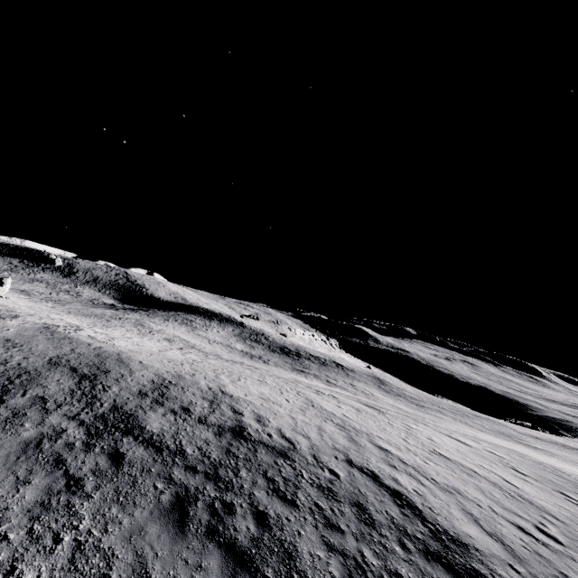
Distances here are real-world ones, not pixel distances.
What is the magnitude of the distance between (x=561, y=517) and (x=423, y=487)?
621cm

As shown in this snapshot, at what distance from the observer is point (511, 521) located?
10023mm

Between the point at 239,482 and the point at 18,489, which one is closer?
the point at 18,489

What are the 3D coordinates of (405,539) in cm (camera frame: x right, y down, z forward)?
(306, 661, 762)

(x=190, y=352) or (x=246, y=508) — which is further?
(x=190, y=352)

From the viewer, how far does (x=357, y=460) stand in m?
11.1

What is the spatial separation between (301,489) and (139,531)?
4.33m

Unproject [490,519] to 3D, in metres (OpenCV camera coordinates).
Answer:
(6.81, 7.78, 9.75)

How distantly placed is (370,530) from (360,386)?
157ft

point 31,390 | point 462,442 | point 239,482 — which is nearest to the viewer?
point 239,482

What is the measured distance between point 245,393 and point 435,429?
1468cm

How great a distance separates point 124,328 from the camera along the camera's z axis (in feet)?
125

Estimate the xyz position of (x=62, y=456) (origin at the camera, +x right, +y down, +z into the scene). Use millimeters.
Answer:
(-5642, 4178, 7207)

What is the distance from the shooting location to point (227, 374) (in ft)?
61.4

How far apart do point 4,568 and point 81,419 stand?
14.7 ft

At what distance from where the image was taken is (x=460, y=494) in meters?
10.8

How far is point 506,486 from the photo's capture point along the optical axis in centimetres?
1292

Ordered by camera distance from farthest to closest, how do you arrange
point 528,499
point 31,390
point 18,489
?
1. point 528,499
2. point 31,390
3. point 18,489

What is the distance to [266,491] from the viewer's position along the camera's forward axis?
7.95 metres

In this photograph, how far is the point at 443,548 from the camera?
7.71m

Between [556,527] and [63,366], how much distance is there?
64.6ft

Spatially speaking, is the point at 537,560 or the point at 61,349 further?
the point at 61,349

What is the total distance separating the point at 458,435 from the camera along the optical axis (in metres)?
21.0
